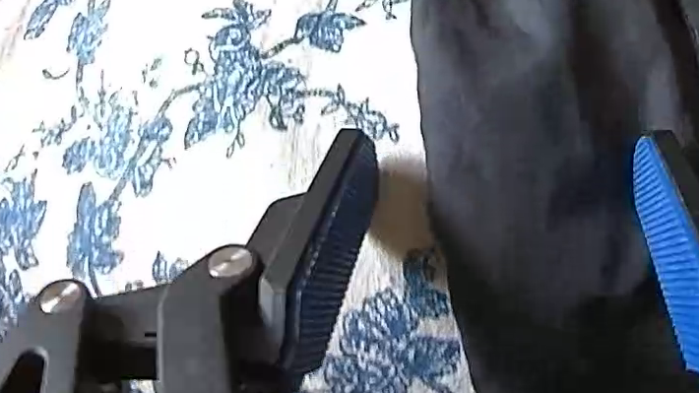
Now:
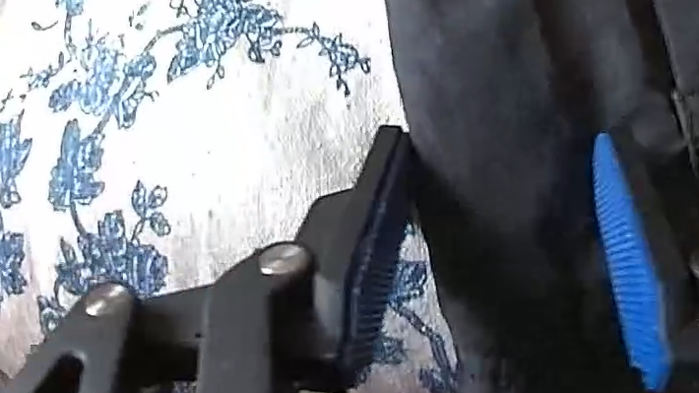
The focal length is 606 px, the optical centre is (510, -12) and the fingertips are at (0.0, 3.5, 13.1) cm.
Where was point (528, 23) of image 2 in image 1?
[566, 89]
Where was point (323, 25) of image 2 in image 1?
[348, 88]
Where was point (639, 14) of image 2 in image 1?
[683, 74]
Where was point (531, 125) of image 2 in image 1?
[571, 205]
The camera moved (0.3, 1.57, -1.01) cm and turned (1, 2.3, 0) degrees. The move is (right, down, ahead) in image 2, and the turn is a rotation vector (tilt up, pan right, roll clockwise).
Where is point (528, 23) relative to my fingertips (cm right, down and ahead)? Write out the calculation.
In image 1: (566, 89)
Lens distortion: small
Without the rotation = (566, 89) rotated by (-1, -2.3, 0) degrees = (542, 100)
Parallax in y = 100 - 23 = 77 px
Pixels from centre = 100 - (-12) = 112 px
Depth = (focal length · move down - pixels from centre · move ahead) / parallax = (606 · 1.57 - 112 · (-1.01)) / 77 = (951.42 - (-113.12)) / 77 = 1064.54 / 77 = 13.8 cm
Right of the camera = (x - centre x) · depth / focal length = (528 - 510) · 13.8 / 606 = 0.4 cm
Down from the camera = (y - centre y) · depth / focal length = (23 - (-12)) · 13.8 / 606 = 0.8 cm
Offset = (right, down, depth) - fingertips = (0.4, 0.8, 13.8) - (0.0, 3.5, 13.1) = (0.4, -2.7, 0.7) cm
Is that point where the fingertips would close? no
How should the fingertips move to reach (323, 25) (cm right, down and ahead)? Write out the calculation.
In image 1: (348, 88)
Lens distortion: small
Without the rotation = (348, 88) rotated by (-1, -2.3, 0) degrees = (321, 100)
Parallax in y = 100 - 25 = 75 px
Pixels from centre = 100 - (-12) = 112 px
Depth = (focal length · move down - pixels from centre · move ahead) / parallax = (606 · 1.57 - 112 · (-1.01)) / 75 = (951.42 - (-113.12)) / 75 = 1064.54 / 75 = 14.2 cm
Right of the camera ≈ -4.5 cm
Down from the camera ≈ 0.9 cm
Offset = (right, down, depth) - fingertips = (-4.5, 0.9, 14.2) - (0.0, 3.5, 13.1) = (-4.5, -2.6, 1.1) cm
Is that point where the fingertips would close? no
